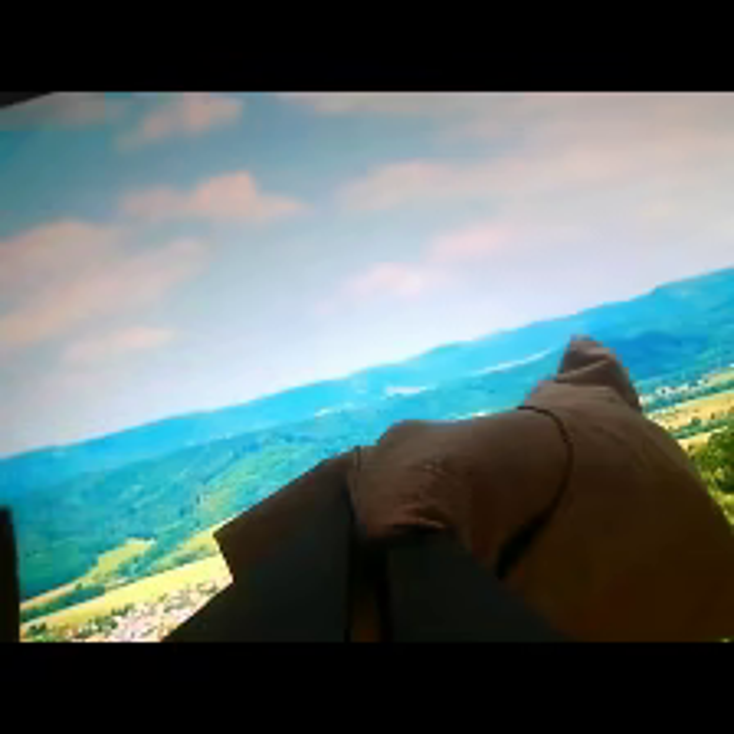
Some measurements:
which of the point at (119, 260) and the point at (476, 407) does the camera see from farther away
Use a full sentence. Comparing the point at (476, 407) and the point at (119, 260), the more distant object is the point at (119, 260).
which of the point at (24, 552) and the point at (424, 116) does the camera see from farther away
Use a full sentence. Comparing the point at (424, 116) and the point at (24, 552), the more distant object is the point at (424, 116).
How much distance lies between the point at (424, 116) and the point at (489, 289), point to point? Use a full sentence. The straight-line distance between the point at (424, 116) and the point at (489, 289) is 0.204 m.
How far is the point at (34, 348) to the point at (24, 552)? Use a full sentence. The Euclidean distance from the point at (34, 348) to the point at (24, 552) measures 0.195 m.
